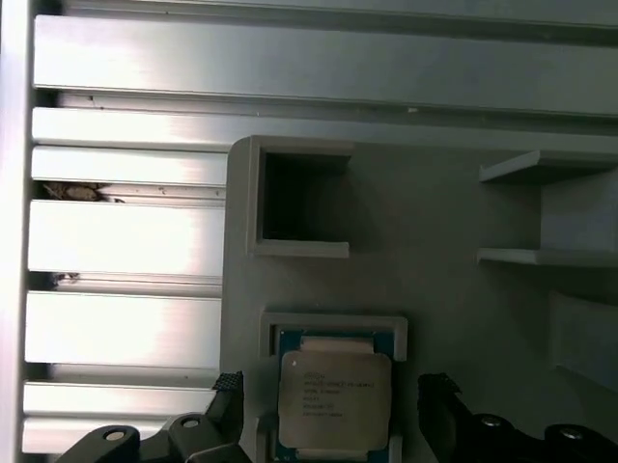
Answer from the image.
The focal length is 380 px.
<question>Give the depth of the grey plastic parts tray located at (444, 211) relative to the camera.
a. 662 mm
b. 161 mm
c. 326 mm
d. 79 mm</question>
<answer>b</answer>
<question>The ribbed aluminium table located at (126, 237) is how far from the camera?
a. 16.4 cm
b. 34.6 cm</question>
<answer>a</answer>
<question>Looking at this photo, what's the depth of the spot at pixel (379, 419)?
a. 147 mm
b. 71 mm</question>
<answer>a</answer>
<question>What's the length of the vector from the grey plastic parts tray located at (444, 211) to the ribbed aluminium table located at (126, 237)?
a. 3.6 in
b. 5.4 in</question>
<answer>b</answer>
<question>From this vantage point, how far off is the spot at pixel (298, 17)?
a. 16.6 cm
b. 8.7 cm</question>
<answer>a</answer>
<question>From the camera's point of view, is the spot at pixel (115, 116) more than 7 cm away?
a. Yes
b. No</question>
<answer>a</answer>
